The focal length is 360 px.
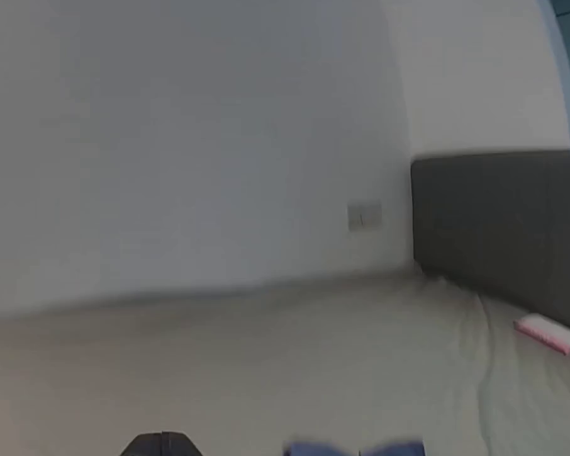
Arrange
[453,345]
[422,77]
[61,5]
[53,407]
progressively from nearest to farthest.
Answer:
[53,407]
[453,345]
[61,5]
[422,77]

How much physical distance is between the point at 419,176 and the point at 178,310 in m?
1.166

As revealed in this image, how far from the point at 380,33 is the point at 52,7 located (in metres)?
1.449

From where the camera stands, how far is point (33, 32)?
42.50 inches

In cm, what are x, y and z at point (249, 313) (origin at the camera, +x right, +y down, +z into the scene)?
(-11.0, 27.8, 114.2)

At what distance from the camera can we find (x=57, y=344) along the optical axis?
0.874 m

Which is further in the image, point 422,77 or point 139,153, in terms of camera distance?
point 422,77

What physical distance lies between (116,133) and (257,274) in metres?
0.794

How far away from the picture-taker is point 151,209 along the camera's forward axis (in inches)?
51.06

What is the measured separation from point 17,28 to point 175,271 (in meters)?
1.246

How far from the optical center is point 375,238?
5.335 feet

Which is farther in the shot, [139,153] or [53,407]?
[139,153]

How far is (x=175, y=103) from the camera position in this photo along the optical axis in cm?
129.9

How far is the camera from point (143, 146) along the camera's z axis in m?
1.269

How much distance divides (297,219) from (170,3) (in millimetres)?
1038

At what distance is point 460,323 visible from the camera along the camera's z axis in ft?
3.301

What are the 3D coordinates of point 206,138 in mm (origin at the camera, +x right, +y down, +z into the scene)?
(-287, -352, 1348)

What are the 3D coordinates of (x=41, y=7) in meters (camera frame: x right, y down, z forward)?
(-0.899, -0.988, 1.080)

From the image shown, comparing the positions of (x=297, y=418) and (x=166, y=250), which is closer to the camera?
(x=297, y=418)

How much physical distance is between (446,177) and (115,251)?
1352 mm

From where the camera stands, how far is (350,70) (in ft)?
5.027

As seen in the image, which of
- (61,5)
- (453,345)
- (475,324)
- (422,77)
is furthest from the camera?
(422,77)

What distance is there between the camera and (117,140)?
48.57 inches
